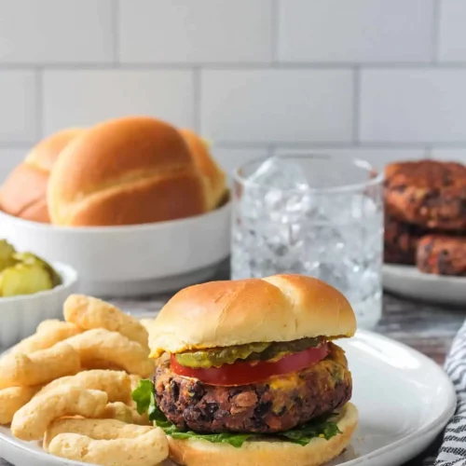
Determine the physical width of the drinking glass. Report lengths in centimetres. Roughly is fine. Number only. 9
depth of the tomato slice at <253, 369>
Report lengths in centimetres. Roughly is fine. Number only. 72
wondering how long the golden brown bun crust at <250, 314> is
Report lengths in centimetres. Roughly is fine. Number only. 9
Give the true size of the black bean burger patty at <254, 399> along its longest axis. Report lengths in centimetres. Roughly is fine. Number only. 9
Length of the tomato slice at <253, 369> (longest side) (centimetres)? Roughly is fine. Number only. 7
